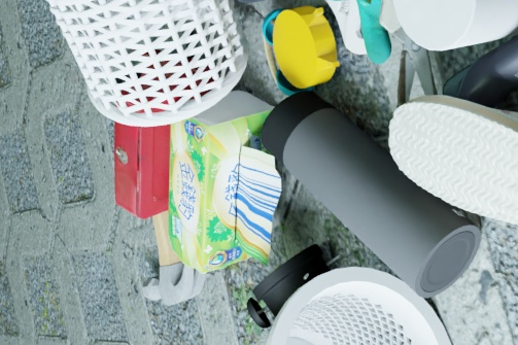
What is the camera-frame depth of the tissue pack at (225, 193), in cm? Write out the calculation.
Edge pixels: (232, 91), (225, 268)
True size across the view ≈ 20.4 cm
Size in the image = √((232 - 225)² + (268 - 91)²) = 177 px
Focal length ≈ 940 px
Distance = focal length · true size / size in the image = 940 · 20.4 / 177 = 108.3 cm
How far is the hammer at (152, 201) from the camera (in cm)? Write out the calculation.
Edge pixels: (132, 125), (175, 304)
True size across the view ≈ 25.6 cm
Size in the image = √((175 - 132)² + (304 - 125)²) = 184 px
Distance = focal length · true size / size in the image = 940 · 25.6 / 184 = 130.8 cm
